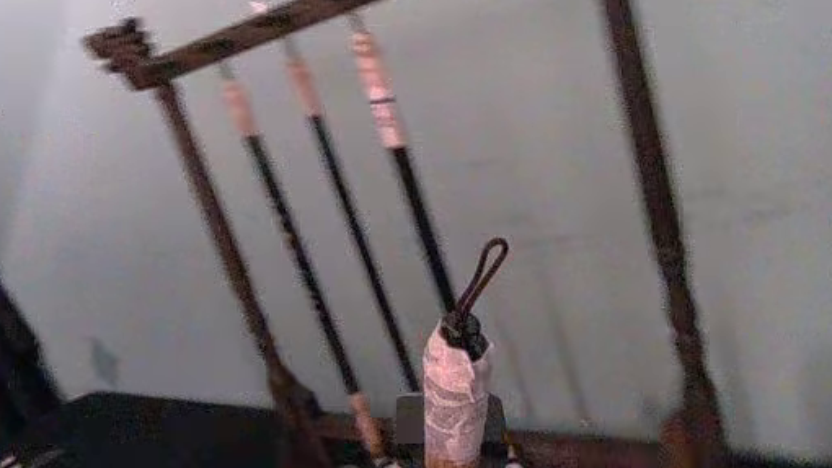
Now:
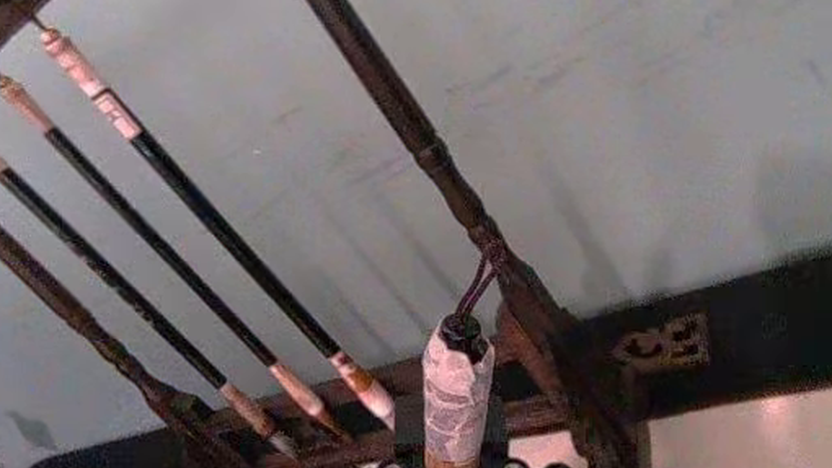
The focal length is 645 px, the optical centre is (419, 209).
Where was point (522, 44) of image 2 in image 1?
[747, 173]
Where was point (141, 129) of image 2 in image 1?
[404, 144]
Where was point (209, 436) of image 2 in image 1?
[310, 434]
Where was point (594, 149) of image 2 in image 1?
[779, 292]
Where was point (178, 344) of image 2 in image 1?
[333, 341]
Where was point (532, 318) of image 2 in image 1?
[704, 441]
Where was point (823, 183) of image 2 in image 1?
out of view
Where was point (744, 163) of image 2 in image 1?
out of view
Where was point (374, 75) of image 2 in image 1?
[653, 167]
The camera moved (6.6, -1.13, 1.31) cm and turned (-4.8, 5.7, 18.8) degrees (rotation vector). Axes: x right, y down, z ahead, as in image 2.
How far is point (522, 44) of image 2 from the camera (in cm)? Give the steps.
Match in image 1: (747, 173)
Lens distortion: small
Without the rotation = (747, 173) rotated by (4.8, -5.7, -18.8) degrees = (639, 31)
Shift in x = 639 − 522 = 117 px
Pixels from centre = 639 − 419 = 220 px
Depth = (focal length × move right − pixels from centre × move ahead) ÷ shift = (645 × 6.6 − 220 × 1.31) ÷ 117 = (4257 − 288.2) ÷ 117 = 3968.8 ÷ 117 = 33.9 cm
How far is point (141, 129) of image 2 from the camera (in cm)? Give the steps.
Match in image 1: (404, 144)
Lens distortion: small
Without the rotation = (404, 144) rotated by (4.8, -5.7, -18.8) degrees = (310, 108)
Shift in x = 310 − 141 = 169 px
Pixels from centre = 310 − 419 = -109 px
Depth = (focal length × move right − pixels from centre × move ahead) ÷ shift = (645 × 6.6 − (-109) × 1.31) ÷ 169 = (4257 − (-142.79)) ÷ 169 = 4399.79 ÷ 169 = 26.0 cm
